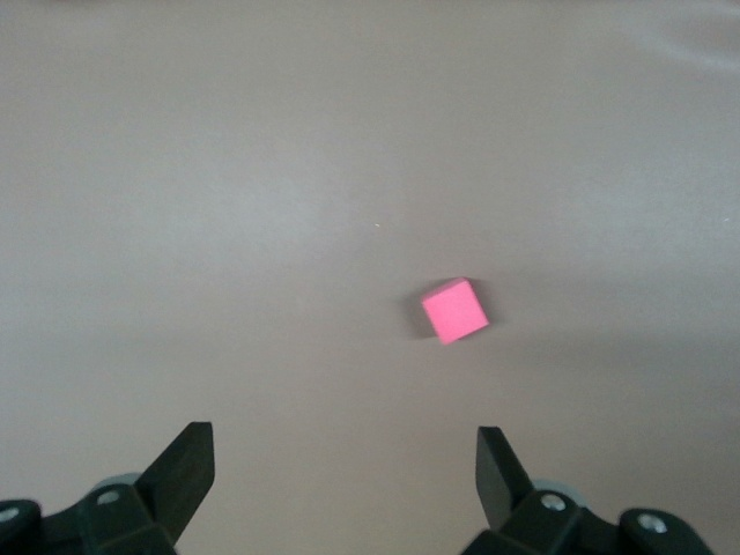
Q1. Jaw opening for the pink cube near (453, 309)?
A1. It measures about 6.0 cm.

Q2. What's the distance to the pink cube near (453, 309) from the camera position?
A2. Close to 53.6 cm.

